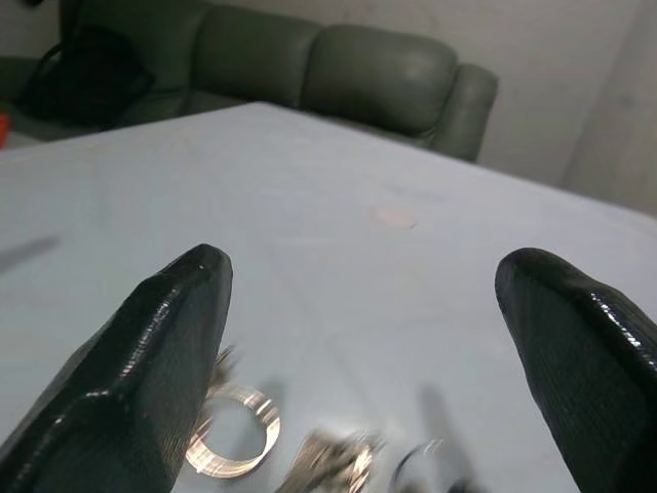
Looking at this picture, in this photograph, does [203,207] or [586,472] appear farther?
[203,207]

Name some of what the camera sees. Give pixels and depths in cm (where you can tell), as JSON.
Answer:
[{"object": "key ring", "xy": [233, 428]}, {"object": "keys", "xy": [335, 458], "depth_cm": 18.1}]

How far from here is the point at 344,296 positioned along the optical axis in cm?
29.6

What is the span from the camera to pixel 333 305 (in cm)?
28.5

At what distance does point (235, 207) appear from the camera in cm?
39.1

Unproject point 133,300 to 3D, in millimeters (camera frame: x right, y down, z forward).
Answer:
(-33, 10, 69)

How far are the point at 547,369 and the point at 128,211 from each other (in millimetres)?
341

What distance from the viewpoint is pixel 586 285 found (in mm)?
74

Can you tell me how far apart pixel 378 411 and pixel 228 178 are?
0.322m

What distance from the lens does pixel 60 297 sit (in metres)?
0.236

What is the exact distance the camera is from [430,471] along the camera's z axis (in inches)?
7.21

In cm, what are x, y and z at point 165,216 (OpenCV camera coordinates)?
(-13.8, -2.1, 34.8)

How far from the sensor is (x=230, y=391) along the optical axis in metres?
0.201

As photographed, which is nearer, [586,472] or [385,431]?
[586,472]

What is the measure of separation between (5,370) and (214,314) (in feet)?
0.537

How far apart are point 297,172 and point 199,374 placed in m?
0.462

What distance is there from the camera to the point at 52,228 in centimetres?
29.8

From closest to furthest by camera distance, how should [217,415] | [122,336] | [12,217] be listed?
[122,336], [217,415], [12,217]
